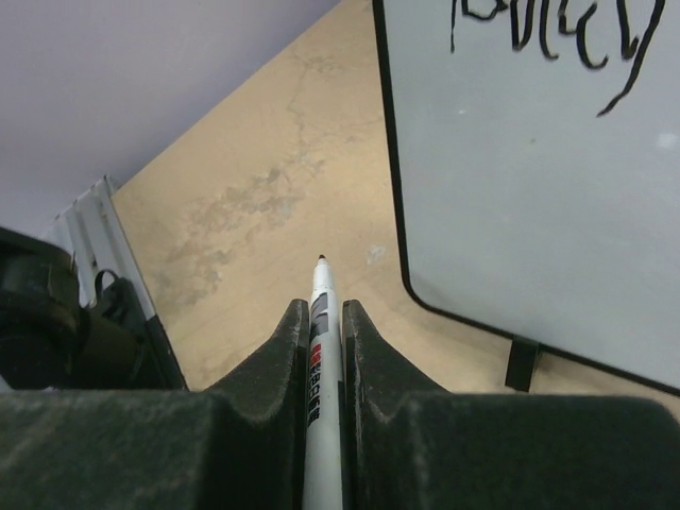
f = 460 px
> Nearer to camera: point (x=482, y=29), or point (x=148, y=153)?
point (x=482, y=29)
> Give me the direct distance from point (x=619, y=287) to point (x=148, y=153). I need it in inches.
22.0
> Let me know the depth of point (x=349, y=414). I need it in inches.
4.0
> Say how much deeper point (x=304, y=37) sits than point (x=619, y=287). I need it in inches.
14.5
> I want to know how far point (x=134, y=24) is from the camera. I need it in inches.
19.8
